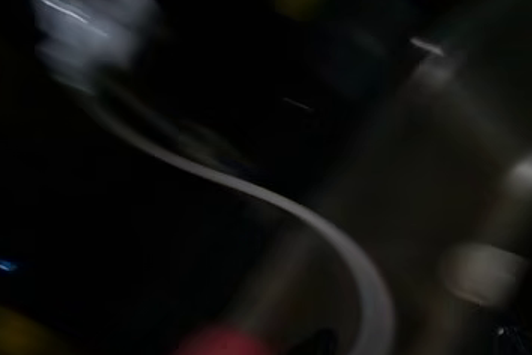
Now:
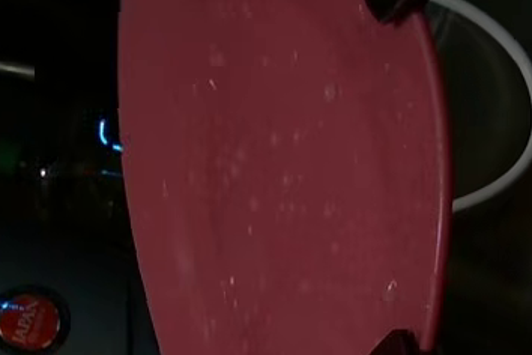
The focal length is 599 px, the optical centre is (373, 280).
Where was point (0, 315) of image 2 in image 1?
out of view
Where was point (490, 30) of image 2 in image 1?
[350, 248]
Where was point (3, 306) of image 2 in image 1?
out of view
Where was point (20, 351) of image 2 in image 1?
out of view
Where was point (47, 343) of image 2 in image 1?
out of view
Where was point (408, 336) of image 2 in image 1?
on the gripper
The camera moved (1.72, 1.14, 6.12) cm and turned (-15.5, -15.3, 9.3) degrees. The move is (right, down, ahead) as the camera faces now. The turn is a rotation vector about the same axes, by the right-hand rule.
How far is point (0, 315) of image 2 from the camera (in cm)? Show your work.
Match in image 1: out of view, so can't triangulate
Depth by eye ≈ 38.5 cm
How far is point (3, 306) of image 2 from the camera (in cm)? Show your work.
Match in image 1: out of view, so can't triangulate
Depth by eye ≈ 38.6 cm
